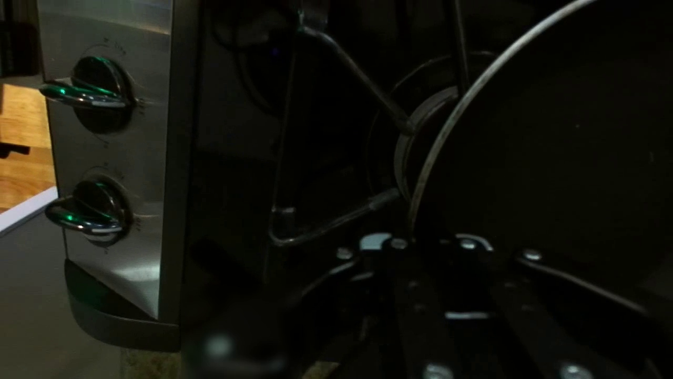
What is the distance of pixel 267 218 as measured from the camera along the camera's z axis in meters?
0.249

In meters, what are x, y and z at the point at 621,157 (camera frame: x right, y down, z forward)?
(0.131, -0.016, 0.179)

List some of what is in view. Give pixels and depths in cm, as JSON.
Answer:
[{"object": "grate bars", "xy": [368, 80], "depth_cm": 17.4}]

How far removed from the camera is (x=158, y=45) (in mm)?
213

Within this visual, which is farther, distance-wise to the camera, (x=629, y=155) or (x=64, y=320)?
(x=64, y=320)

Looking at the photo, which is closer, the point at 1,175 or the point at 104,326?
the point at 104,326

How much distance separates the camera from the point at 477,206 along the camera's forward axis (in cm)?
18.0

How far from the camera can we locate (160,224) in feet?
0.807

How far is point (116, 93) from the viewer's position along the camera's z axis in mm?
221

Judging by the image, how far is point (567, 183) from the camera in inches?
7.20

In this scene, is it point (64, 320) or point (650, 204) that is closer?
point (650, 204)

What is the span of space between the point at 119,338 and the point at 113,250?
0.062 metres

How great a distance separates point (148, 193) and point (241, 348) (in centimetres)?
19.1

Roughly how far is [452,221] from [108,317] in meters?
0.239

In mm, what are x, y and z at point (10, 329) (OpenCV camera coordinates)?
(-556, 235, 653)

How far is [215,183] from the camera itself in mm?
237

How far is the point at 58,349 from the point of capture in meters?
0.625

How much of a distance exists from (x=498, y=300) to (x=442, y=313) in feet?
0.049
